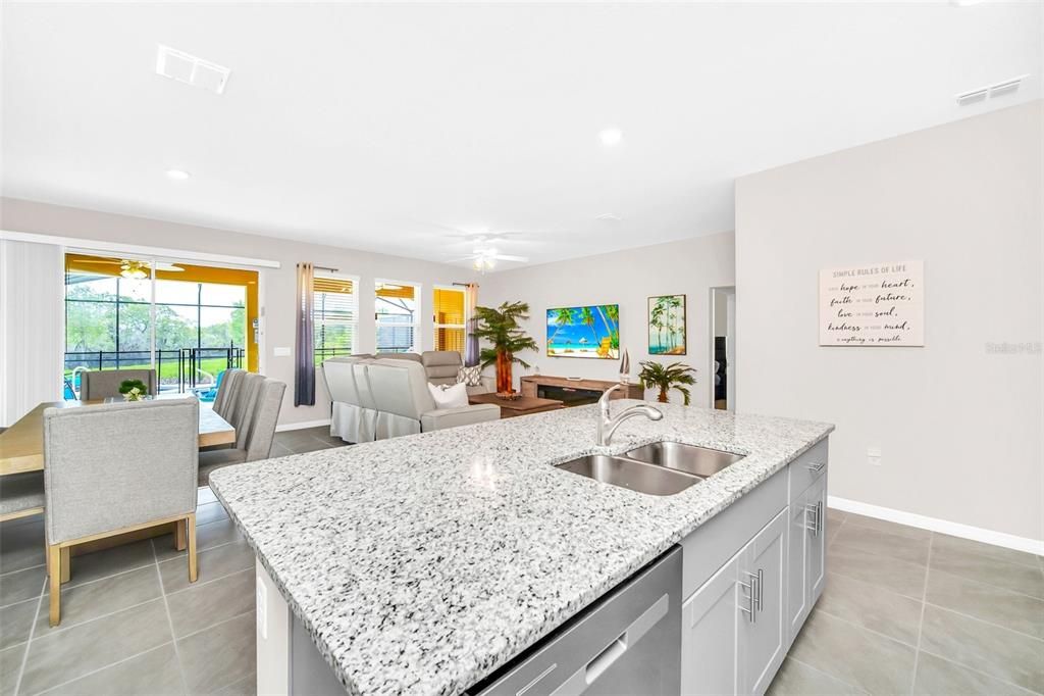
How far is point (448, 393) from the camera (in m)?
4.207
